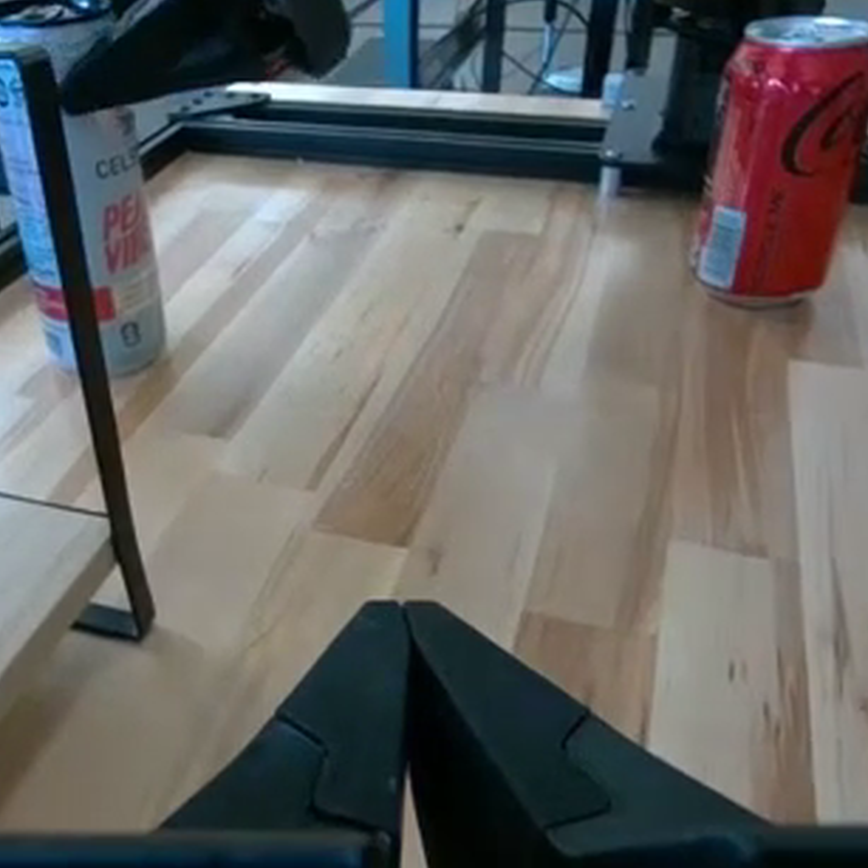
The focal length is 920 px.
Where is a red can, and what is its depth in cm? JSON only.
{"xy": [804, 72], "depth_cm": 38.8}
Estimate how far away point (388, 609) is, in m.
0.10
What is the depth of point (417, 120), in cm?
67.0
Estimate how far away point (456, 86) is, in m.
2.31
